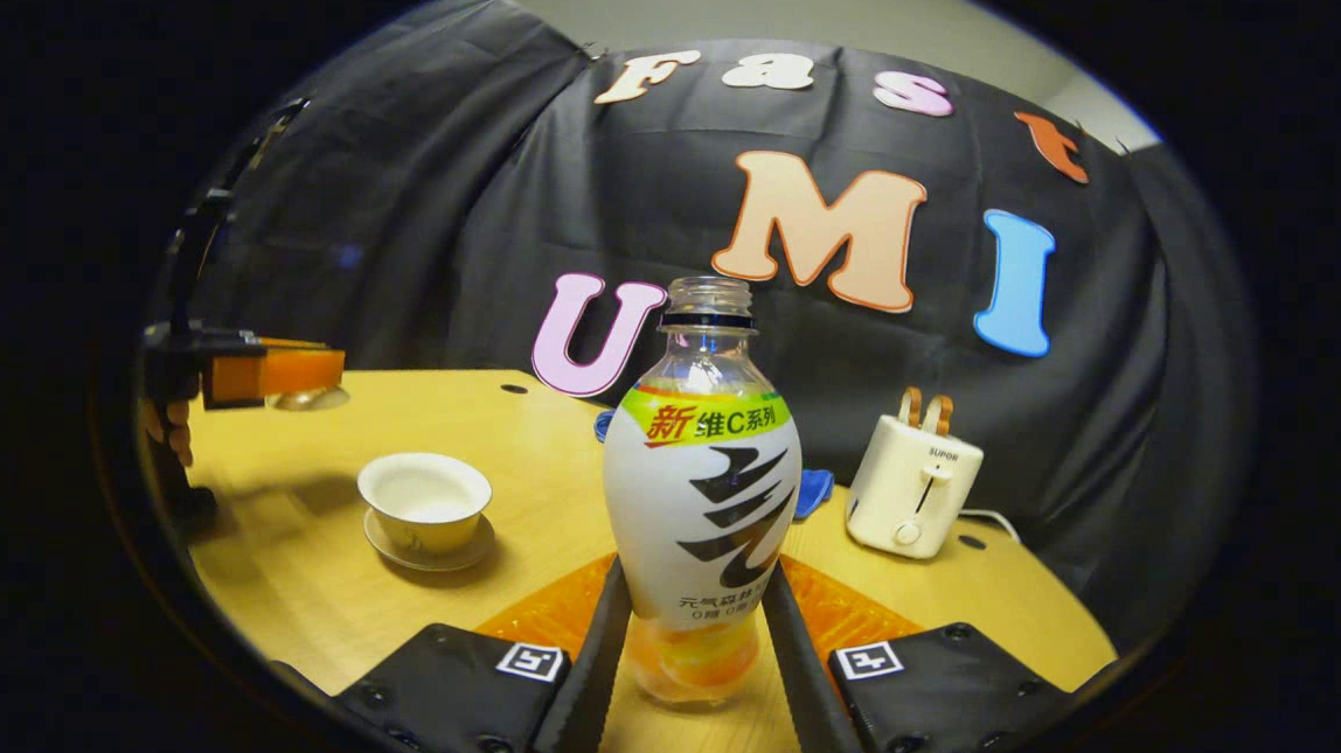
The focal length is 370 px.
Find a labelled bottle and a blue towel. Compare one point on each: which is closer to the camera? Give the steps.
Labelled bottle: pixel (702, 471), depth ≈ 7.8 cm
Blue towel: pixel (817, 486), depth ≈ 45.5 cm
Depths: 7.8 < 45.5
Closer: labelled bottle
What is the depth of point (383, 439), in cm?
34.7
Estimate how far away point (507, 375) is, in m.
0.77
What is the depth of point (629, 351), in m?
0.65
